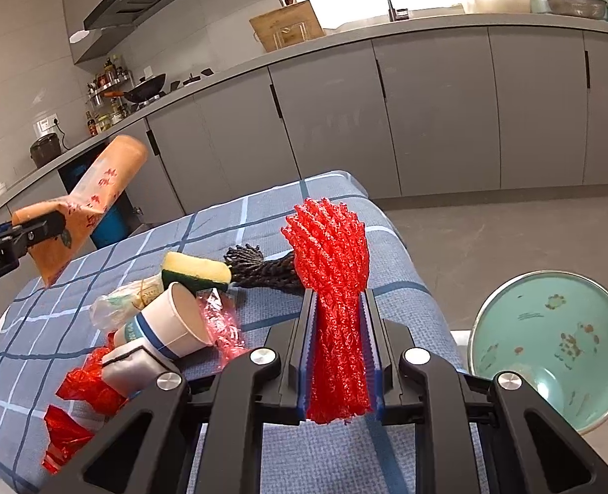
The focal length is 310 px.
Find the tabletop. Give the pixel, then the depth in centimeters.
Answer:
[334, 482], 14.3 centimeters

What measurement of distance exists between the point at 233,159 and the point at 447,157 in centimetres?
95.8

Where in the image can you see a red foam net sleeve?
(331, 259)

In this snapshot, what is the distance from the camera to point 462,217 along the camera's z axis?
1.11 meters

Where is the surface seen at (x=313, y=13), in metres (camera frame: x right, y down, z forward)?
(0.016, -1.168, 1.217)

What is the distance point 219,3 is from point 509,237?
201.6cm

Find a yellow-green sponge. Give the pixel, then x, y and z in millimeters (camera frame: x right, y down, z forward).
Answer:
[195, 271], at (-105, 25, 284)

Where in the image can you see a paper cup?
(175, 323)

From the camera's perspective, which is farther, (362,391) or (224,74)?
(224,74)

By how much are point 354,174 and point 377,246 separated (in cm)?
97.1

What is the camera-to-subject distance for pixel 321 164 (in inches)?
49.67

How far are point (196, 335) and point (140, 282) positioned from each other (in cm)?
14.5

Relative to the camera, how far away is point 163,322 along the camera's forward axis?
234mm

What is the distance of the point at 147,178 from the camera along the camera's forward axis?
167.2cm

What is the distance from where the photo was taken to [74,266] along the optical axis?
0.57 metres

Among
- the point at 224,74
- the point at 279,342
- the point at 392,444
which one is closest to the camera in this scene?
the point at 279,342

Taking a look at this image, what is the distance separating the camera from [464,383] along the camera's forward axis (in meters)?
0.07

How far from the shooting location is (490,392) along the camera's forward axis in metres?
0.06

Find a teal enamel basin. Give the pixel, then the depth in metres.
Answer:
[550,338], 0.348 metres

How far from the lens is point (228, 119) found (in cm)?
127.1

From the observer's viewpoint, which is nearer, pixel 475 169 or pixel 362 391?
pixel 362 391

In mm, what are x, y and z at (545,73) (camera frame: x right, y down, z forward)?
(841, -604, 697)
